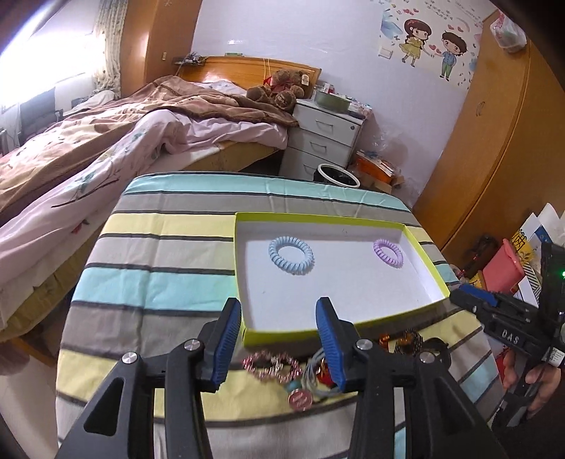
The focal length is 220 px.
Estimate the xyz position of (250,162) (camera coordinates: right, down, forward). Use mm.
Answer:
(-151, -428, 1040)

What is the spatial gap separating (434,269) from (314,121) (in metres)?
1.097

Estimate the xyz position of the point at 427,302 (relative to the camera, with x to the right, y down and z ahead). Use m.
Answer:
(0.216, 0.081, 0.258)

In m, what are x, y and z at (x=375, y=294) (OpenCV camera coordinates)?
(0.121, 0.060, 0.250)

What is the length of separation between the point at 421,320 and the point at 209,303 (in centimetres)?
26.5

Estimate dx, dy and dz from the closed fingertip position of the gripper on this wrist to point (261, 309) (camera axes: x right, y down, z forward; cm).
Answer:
(-1.9, 2.7, 7.7)

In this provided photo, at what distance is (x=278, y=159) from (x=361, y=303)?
1.303 metres

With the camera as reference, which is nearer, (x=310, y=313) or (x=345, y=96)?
(x=310, y=313)

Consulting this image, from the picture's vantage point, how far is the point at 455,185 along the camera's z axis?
84.9 cm

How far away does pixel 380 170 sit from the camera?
1285 millimetres

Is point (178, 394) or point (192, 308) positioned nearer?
point (178, 394)

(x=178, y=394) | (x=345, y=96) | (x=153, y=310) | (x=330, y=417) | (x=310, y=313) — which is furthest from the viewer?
(x=345, y=96)

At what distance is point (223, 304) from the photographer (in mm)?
204

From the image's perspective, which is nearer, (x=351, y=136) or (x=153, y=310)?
(x=153, y=310)

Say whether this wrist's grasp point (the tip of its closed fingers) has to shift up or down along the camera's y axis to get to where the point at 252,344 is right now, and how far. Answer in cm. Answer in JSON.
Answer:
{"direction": "down", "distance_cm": 5.2}

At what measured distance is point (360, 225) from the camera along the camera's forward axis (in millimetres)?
312

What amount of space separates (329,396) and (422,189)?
1.745 metres

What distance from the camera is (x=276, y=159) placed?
1359 millimetres

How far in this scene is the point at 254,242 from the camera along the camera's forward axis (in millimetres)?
270

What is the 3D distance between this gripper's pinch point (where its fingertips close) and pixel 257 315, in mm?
81

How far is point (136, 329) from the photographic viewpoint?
157 millimetres

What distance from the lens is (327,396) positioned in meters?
0.156

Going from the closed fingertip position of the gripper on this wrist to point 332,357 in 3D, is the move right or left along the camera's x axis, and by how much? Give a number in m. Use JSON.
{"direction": "right", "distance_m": 0.022}

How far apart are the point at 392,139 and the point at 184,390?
172.9cm

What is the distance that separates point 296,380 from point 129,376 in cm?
14.5

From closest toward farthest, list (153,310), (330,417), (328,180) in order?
(330,417), (153,310), (328,180)

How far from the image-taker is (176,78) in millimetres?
1371
